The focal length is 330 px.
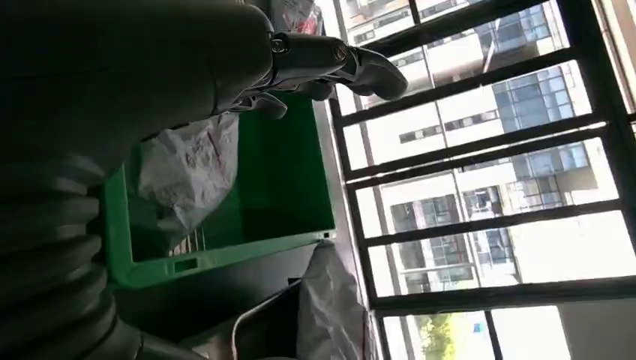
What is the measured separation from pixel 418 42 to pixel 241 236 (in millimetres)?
1206

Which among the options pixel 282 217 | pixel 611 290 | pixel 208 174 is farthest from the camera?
pixel 611 290

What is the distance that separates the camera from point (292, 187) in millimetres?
437

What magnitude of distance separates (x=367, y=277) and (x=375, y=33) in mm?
1024

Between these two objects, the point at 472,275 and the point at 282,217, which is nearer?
the point at 282,217

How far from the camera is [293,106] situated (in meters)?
0.449

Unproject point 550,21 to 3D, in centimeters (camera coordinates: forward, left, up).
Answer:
(112.1, -81.3, 55.9)

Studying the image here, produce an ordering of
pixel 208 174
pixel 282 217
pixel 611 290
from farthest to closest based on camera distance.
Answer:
pixel 611 290 > pixel 282 217 > pixel 208 174

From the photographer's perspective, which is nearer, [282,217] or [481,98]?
[282,217]

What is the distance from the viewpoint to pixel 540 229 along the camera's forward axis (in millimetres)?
1117

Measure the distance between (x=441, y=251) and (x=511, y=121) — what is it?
0.539 m

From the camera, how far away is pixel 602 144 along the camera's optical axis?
3.408 feet

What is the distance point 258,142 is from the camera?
0.456 m

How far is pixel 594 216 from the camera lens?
1054 mm

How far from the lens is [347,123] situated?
1405 mm

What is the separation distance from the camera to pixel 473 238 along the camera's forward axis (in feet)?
3.940

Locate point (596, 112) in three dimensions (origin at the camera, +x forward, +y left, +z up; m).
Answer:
(1.045, -0.906, 0.227)

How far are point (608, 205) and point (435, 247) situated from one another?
1.827 ft

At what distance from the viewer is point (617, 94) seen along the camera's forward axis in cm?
101.7

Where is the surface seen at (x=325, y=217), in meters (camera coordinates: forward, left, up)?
(0.417, -0.011, -0.046)

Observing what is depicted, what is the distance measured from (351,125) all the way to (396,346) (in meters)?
0.936

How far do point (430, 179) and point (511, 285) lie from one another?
1.521 ft
